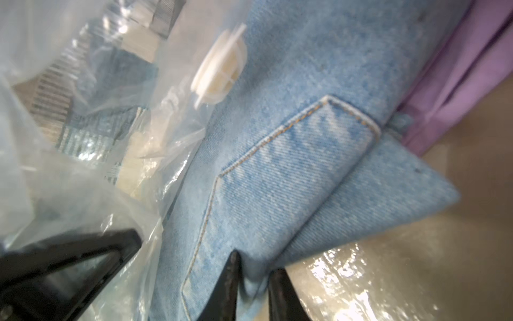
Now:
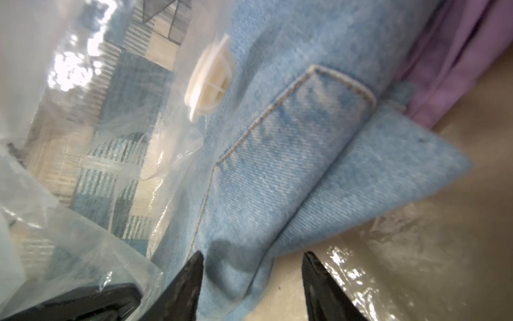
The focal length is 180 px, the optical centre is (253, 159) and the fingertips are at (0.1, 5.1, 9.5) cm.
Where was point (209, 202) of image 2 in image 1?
[213, 213]
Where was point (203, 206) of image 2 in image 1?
[206, 217]
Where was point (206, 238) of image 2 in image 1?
[213, 247]
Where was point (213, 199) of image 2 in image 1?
[218, 211]
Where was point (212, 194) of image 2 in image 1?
[216, 206]
